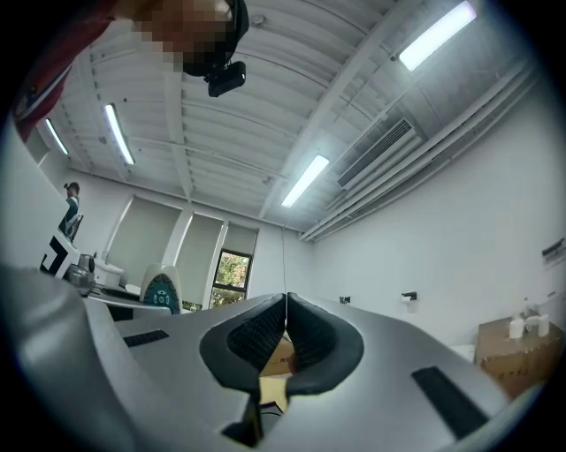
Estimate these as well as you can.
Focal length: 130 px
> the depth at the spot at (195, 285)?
about 276cm
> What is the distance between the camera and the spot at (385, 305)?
about 169cm
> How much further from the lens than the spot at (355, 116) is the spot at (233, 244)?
about 212cm
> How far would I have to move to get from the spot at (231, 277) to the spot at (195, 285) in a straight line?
about 93cm
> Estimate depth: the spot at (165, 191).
about 288cm
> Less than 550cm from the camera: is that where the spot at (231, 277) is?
yes
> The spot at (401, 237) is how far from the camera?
about 181cm
